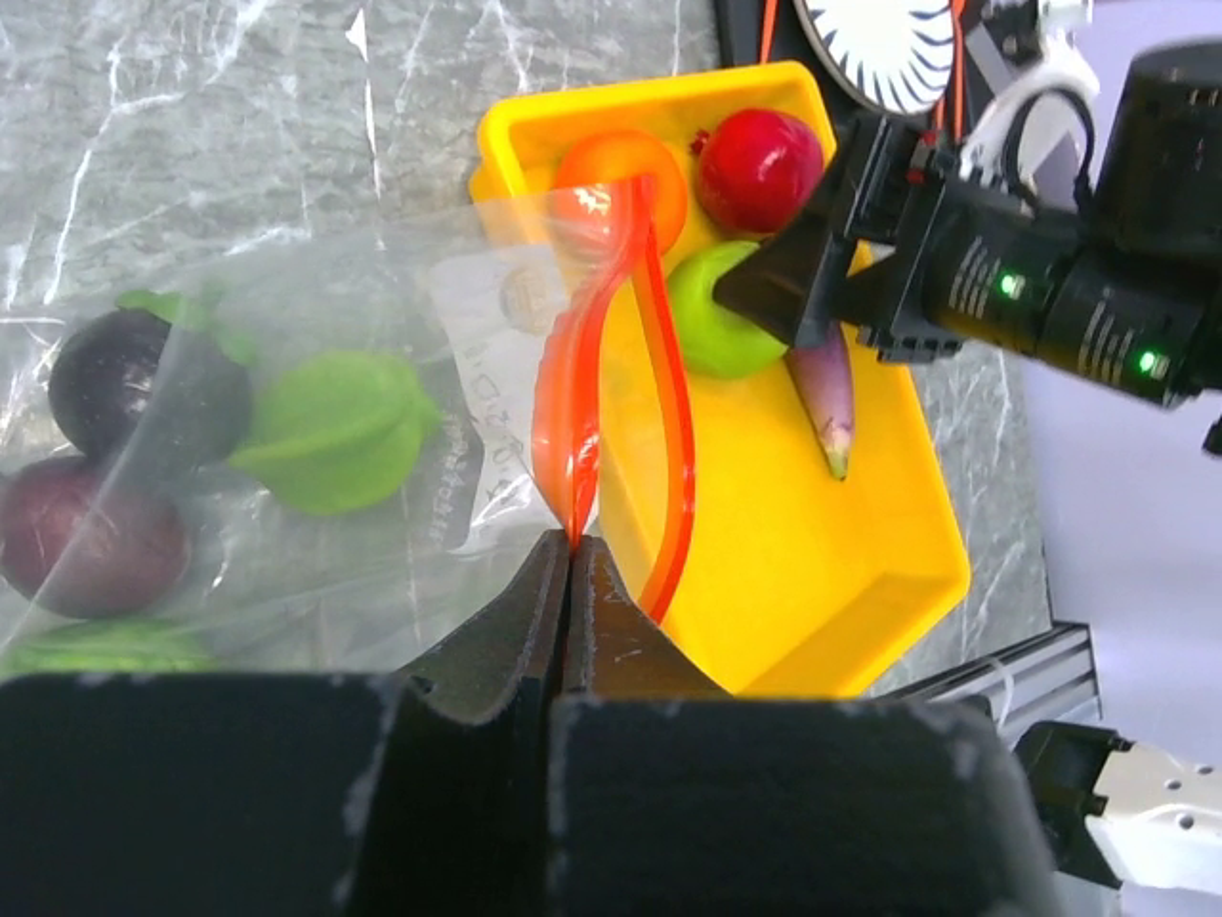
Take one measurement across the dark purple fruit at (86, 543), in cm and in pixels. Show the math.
Actual span ≈ 4.8 cm
Edges: (54, 610), (116, 485)
Span in the image = sqrt((116 - 54)^2 + (610 - 485)^2) = 140 px
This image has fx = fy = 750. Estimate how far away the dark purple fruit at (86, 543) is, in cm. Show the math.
Distance from the camera = focal length * actual span / span in the image = 750 * 4.8 / 140 = 25.7 cm
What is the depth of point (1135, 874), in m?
0.411
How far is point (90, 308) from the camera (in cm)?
30.4
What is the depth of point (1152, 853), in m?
0.401
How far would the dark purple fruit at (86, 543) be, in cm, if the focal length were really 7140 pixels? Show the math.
Distance from the camera = focal length * actual span / span in the image = 7140 * 4.8 / 140 = 244.8 cm
